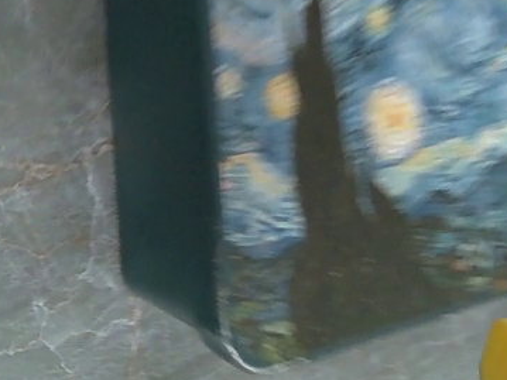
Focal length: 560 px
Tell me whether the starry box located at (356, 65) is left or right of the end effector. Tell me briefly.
Pretty sure it's right.
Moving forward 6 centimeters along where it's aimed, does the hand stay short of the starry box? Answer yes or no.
yes
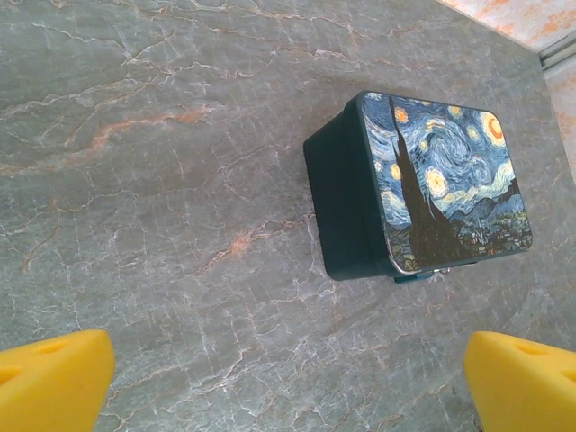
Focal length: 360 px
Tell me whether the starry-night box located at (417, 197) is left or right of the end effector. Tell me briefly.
Pretty sure it's right.
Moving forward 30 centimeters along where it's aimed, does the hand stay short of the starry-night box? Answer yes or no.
no
